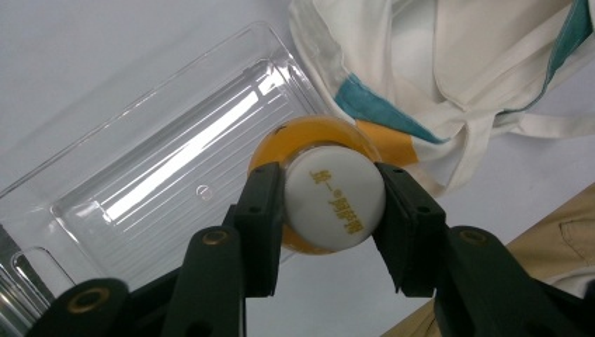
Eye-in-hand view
<question>right or left: to end up in the horizontal centre of the frame, which way does the bag at x=432, y=70 move?</question>
<answer>left</answer>
<question>In this wrist-camera shot, is the white cap at x=333, y=179 to the right or the left of the bag at x=432, y=70?</question>
<answer>left</answer>
<question>In image coordinates, must the bag at x=432, y=70 move up or down to reach the white cap at x=333, y=179?</question>
<answer>down</answer>
